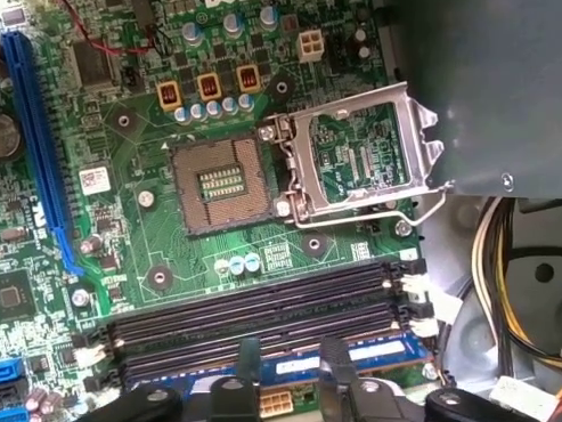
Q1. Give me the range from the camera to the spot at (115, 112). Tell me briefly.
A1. Estimated at 20.6 cm.

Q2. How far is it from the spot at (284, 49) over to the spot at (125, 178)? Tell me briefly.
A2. Close to 9.5 cm.

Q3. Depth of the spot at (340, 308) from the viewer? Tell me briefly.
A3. Roughly 21.6 cm.

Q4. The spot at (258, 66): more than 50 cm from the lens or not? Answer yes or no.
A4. No

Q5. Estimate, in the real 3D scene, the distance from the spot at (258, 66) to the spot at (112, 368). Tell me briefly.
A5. ~15.5 cm

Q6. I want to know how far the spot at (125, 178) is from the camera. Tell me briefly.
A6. I'd estimate 20.8 cm.

